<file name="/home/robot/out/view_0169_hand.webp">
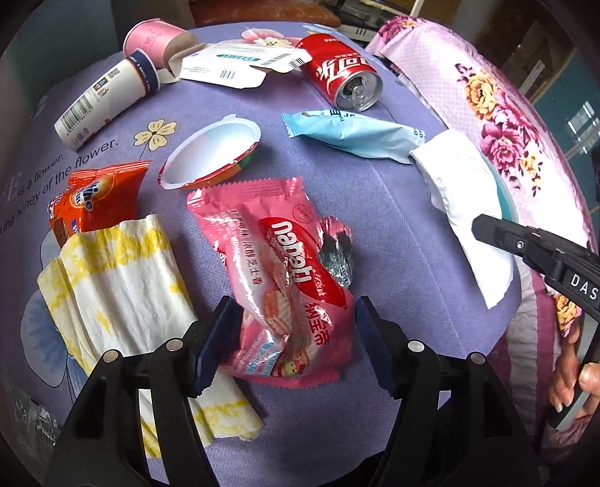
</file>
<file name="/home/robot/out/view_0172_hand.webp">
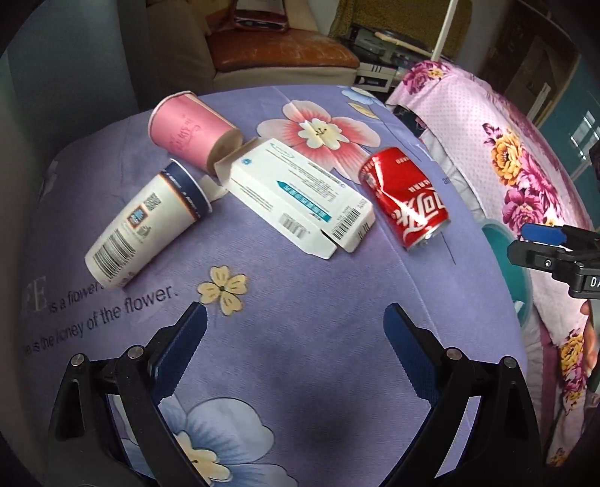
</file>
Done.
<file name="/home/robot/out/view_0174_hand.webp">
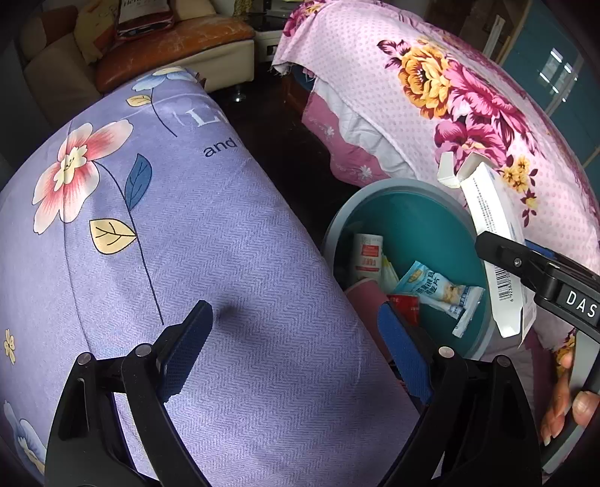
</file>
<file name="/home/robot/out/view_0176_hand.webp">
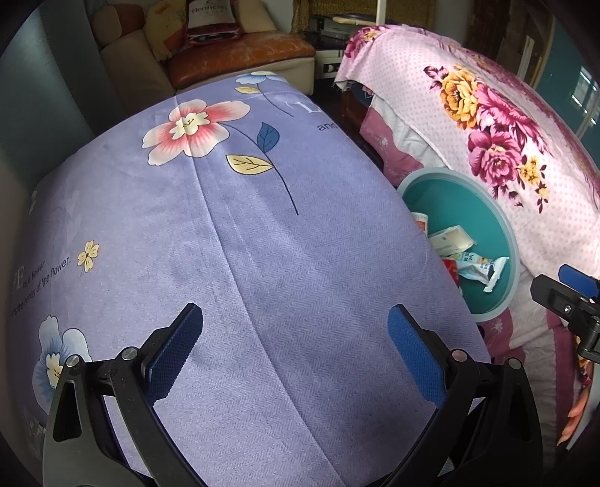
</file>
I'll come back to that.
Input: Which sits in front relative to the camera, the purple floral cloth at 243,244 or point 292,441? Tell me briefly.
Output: Point 292,441, it seems.
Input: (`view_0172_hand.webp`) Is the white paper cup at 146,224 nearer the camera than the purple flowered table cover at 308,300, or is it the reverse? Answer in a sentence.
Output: It's the white paper cup.
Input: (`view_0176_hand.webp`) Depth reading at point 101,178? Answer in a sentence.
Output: The depth is 24.1 cm.
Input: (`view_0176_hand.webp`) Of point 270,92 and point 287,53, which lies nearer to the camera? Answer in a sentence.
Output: Point 270,92 is closer to the camera.
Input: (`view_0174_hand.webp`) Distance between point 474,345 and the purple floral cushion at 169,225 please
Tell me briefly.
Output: About 32.1 cm.
